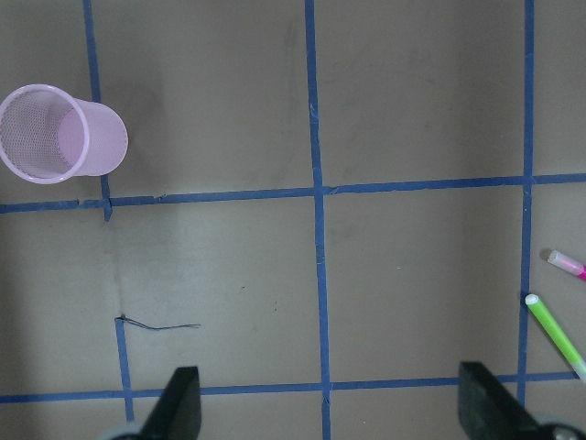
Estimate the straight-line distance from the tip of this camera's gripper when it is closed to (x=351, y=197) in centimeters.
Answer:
34.6

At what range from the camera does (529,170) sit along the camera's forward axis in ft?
1.585

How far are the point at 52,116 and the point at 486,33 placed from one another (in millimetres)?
481

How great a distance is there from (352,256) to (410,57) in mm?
232

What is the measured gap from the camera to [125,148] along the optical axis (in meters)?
0.486

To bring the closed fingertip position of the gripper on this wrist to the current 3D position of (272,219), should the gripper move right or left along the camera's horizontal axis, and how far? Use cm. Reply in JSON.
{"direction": "left", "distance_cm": 3.8}

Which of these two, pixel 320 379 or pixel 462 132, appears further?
pixel 320 379

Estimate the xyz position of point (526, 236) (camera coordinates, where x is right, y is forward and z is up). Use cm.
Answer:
(26.9, 49.4, -1.9)

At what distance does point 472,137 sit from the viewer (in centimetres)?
47.9

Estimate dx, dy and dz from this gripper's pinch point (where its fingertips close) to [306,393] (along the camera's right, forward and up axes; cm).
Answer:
(0.2, 36.7, -15.7)

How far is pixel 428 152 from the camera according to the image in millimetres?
483

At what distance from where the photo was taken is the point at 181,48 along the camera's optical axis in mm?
472

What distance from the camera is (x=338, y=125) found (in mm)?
481

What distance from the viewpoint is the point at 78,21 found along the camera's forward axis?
0.470m

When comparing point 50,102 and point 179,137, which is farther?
point 179,137

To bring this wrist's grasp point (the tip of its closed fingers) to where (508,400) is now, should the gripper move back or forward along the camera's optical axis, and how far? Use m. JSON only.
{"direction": "back", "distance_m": 0.043}

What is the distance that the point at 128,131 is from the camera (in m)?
0.486

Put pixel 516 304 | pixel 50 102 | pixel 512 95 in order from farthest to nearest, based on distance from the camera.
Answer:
pixel 516 304
pixel 512 95
pixel 50 102

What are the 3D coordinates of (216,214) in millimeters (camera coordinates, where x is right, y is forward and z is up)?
(-92, 497, 7)

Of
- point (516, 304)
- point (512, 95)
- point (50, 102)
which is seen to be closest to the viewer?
point (50, 102)

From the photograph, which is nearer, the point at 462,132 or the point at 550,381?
the point at 462,132

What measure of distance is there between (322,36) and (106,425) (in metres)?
0.540

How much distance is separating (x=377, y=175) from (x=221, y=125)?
0.614 ft

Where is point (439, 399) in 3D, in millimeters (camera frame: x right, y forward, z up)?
(179, 524, -221)

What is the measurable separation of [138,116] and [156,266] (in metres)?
0.174

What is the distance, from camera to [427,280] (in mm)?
504

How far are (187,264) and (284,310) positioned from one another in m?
0.128
